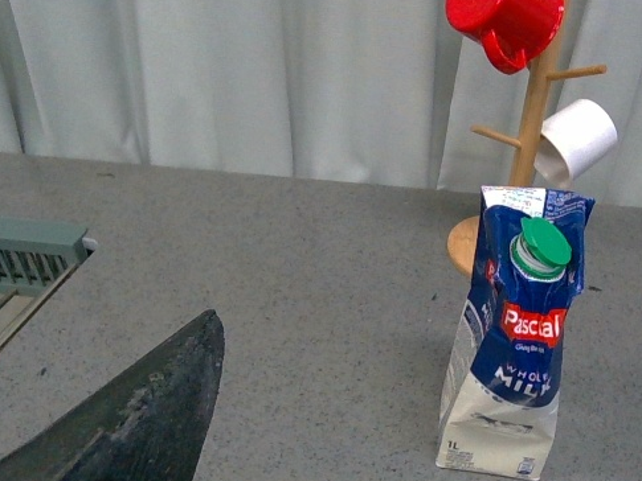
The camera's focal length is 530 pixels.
Query: To find the milk in a copy of this photo flipped top-to-bottom, should you look on the right or left?
A) right B) left
Result: A
Query: To approach the red mug from its side facing toward the gripper, should you come in from the left or right, in the camera's view?
A) left B) right
Result: A
